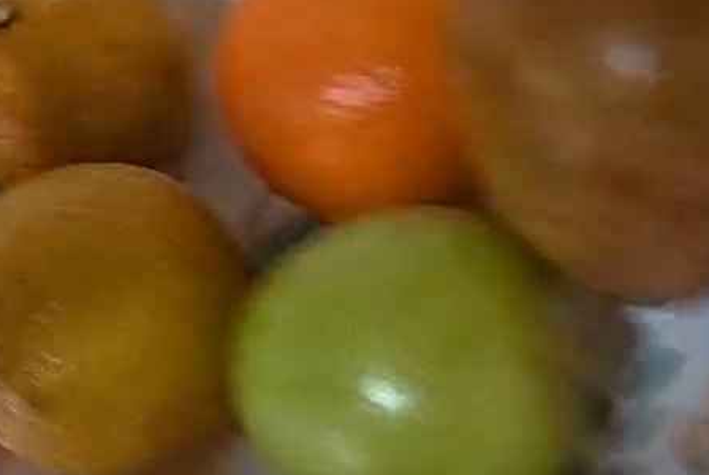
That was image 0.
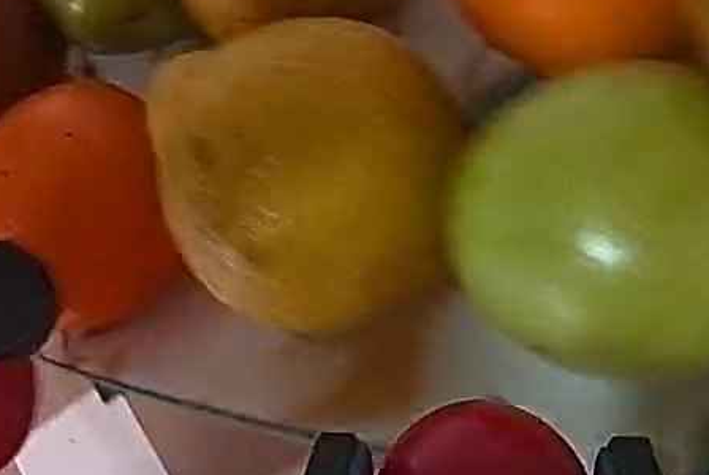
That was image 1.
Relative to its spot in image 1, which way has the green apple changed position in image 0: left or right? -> Left
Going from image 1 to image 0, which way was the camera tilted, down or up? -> Up
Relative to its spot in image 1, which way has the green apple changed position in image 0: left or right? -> Left
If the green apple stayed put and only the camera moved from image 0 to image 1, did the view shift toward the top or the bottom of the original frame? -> The bottom
